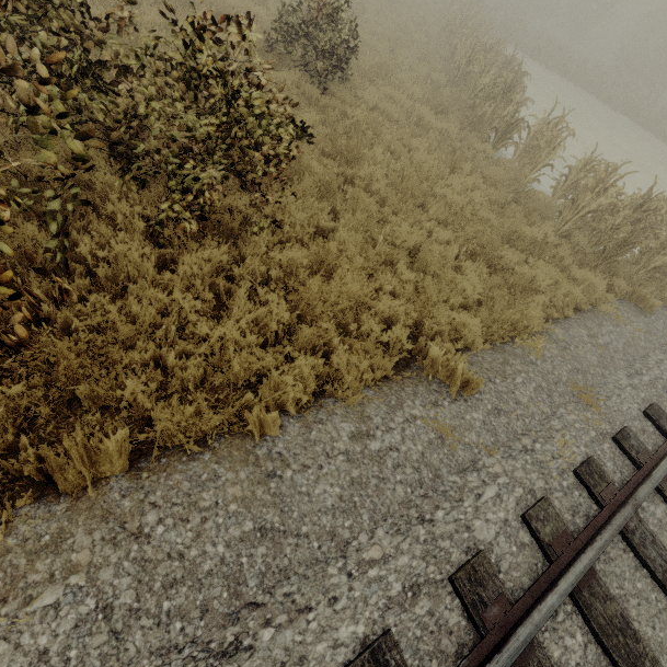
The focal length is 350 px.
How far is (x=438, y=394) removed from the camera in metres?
4.07

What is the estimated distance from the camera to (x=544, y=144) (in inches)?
379

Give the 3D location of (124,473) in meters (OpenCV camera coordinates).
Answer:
(-1.66, 1.11, 2.75)

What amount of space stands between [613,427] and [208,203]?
18.7ft

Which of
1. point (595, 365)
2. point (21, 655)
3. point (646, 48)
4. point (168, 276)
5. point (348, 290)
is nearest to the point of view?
point (21, 655)

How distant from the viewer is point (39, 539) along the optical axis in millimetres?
2219

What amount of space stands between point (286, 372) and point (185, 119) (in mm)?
2730

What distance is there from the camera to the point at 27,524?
2291 mm

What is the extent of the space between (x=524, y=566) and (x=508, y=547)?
6.9 inches

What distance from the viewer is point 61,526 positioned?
2.30 meters

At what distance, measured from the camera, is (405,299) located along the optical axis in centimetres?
520

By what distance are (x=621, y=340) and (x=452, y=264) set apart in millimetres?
3244

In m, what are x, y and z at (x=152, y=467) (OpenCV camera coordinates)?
(-1.47, 1.08, 2.83)

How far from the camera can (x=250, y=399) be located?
3423 millimetres

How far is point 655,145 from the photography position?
29.2 m

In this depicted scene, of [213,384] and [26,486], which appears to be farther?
[213,384]

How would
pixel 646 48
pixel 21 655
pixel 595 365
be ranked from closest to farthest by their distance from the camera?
pixel 21 655 < pixel 595 365 < pixel 646 48

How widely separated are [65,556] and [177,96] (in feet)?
13.3

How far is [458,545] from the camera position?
2960mm

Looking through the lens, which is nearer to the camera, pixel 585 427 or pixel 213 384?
pixel 213 384

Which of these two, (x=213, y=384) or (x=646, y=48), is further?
(x=646, y=48)

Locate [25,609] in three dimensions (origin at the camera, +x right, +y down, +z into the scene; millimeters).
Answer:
(-1762, 1576, 1991)

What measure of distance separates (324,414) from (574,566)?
7.96 ft
